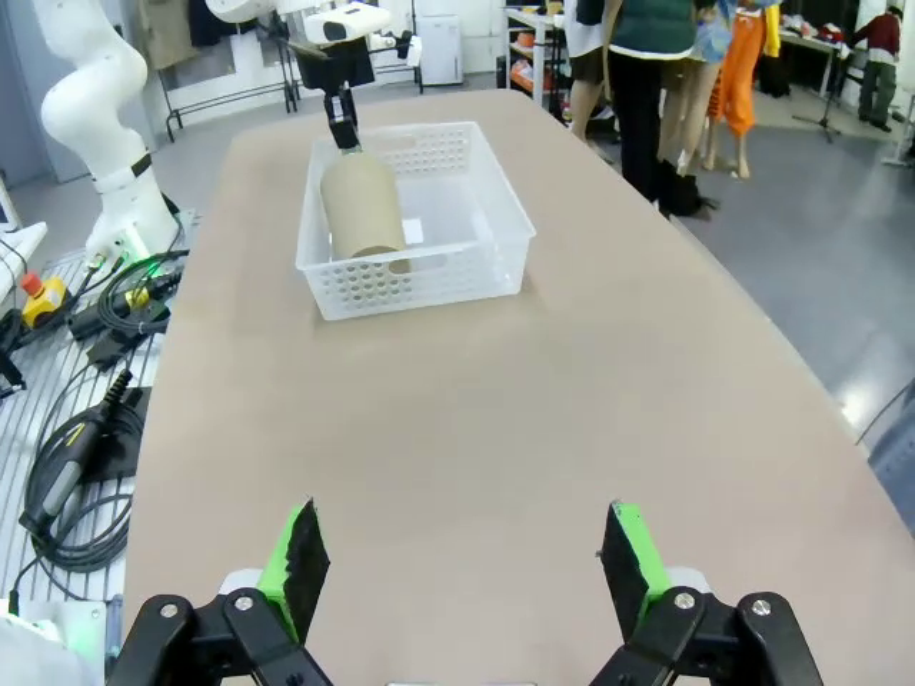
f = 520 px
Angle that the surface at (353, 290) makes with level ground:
81 deg
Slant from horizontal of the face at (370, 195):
14 deg
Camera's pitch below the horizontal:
44 deg
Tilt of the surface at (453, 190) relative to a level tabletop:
2 deg
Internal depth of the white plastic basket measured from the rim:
7.5 cm
